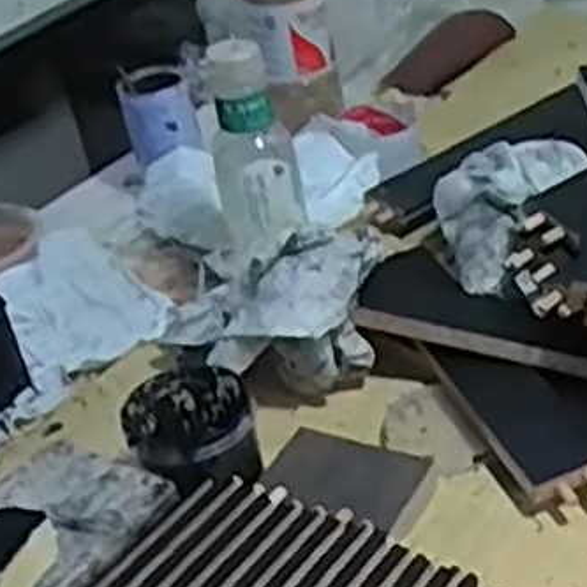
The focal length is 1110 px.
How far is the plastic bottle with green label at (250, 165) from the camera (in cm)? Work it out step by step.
Opposite edges: (227, 40), (272, 252)
Real span ≈ 16.5 cm
Span in the image = √((272 − 227)² + (252 − 40)²) = 217 px
Distance = focal length × real span ÷ span in the image = 1110 × 16.5 ÷ 217 = 84.4 cm
